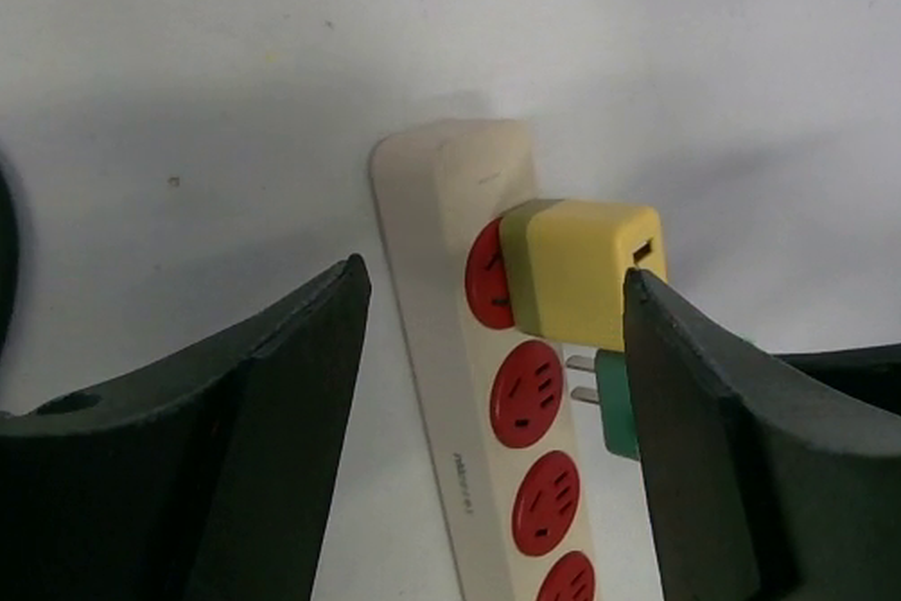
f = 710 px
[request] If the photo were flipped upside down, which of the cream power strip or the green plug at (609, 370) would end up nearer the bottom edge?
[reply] the cream power strip
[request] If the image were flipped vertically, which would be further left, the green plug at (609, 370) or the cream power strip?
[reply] the cream power strip
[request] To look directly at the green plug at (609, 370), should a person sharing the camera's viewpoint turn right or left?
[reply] right
